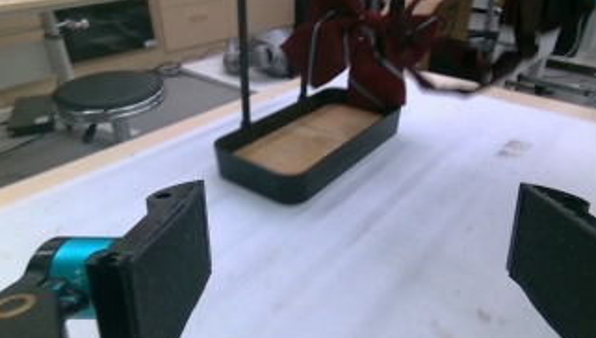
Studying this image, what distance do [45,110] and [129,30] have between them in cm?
79.2

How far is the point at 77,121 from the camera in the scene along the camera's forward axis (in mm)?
1147

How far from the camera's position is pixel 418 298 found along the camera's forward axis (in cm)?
24.2

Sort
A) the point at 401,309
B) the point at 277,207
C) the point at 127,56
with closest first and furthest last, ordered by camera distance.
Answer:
the point at 401,309 → the point at 277,207 → the point at 127,56

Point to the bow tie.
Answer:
(353, 41)

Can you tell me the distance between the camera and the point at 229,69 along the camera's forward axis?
257.9cm

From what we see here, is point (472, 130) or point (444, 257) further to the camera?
point (472, 130)

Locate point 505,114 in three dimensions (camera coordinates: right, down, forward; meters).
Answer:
(0.258, -0.068, 0.489)

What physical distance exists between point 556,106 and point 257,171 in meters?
0.456

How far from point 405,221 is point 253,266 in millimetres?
122

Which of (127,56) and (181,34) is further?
(181,34)

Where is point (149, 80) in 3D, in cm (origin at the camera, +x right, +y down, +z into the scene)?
(-45.8, -27.2, 128.2)

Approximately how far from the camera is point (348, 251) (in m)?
0.279

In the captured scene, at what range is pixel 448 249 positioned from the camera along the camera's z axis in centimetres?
27.9

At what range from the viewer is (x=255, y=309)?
0.779 ft

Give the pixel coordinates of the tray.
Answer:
(298, 181)

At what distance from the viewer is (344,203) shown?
330mm

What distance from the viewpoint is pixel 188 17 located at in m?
2.768

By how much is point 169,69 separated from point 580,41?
116.69 inches
